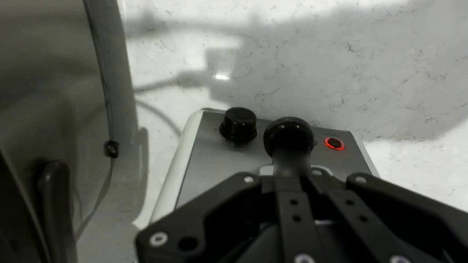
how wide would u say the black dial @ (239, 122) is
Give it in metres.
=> 0.027 m, roughly.
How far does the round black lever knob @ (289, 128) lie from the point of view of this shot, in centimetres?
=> Estimated at 16.3 cm.
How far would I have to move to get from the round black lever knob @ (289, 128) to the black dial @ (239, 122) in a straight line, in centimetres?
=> It comes to 4.3 cm.
